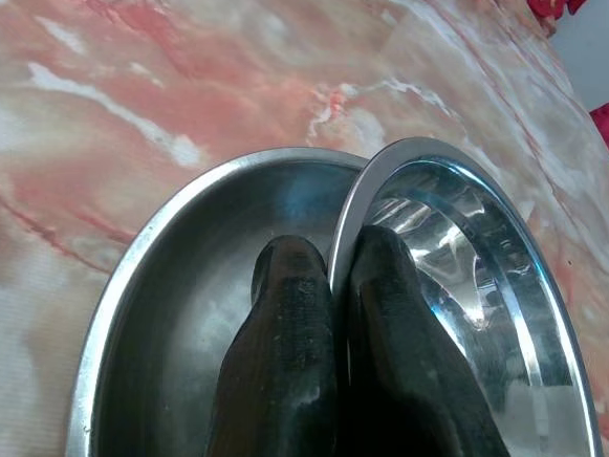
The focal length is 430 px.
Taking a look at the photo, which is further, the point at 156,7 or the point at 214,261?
the point at 156,7

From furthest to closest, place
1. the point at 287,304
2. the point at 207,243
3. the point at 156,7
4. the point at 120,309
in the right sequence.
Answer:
the point at 156,7, the point at 207,243, the point at 120,309, the point at 287,304

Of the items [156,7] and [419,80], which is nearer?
[156,7]

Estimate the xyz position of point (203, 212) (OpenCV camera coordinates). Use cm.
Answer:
(-3.3, -0.5, 13.8)

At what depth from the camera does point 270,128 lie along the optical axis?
0.712 ft

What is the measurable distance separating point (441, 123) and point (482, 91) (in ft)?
0.390

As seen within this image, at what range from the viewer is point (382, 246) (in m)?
0.087

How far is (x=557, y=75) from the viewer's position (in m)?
0.594

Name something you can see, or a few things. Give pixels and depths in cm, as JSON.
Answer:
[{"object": "bowl", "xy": [463, 256], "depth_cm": 18.0}, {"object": "dish", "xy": [172, 299], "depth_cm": 12.9}]

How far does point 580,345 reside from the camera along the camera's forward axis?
0.872 feet

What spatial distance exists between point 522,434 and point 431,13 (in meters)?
0.417

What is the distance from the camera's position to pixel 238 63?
9.13 inches

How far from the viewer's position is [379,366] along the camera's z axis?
61mm

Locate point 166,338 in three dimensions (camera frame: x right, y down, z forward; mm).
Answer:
(-41, 33, 125)

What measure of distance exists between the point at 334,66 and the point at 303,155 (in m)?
0.142

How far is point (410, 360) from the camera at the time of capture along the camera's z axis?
0.060 m

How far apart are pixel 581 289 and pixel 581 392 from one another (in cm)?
16.1

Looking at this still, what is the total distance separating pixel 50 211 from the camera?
139mm
